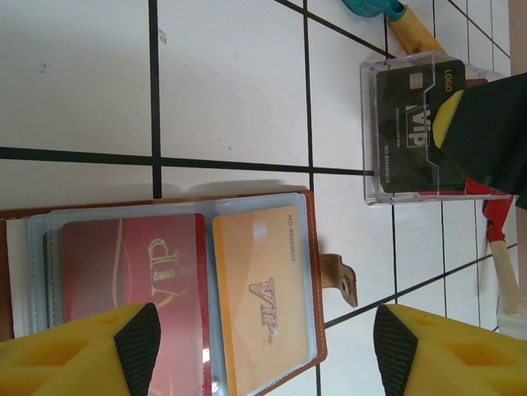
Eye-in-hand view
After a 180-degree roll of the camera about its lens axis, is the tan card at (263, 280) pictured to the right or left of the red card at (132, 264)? left
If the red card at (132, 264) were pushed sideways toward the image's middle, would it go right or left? right
